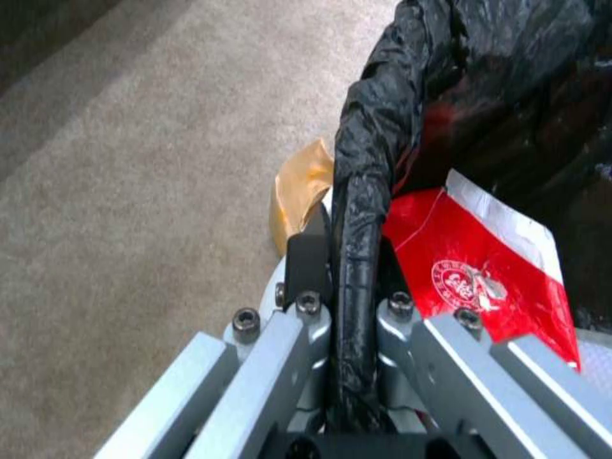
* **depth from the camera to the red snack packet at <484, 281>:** 0.208m.
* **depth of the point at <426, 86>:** 0.153m.
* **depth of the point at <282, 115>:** 0.634m.
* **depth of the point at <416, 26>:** 0.148m.
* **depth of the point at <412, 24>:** 0.148m.
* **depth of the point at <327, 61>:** 0.722m.
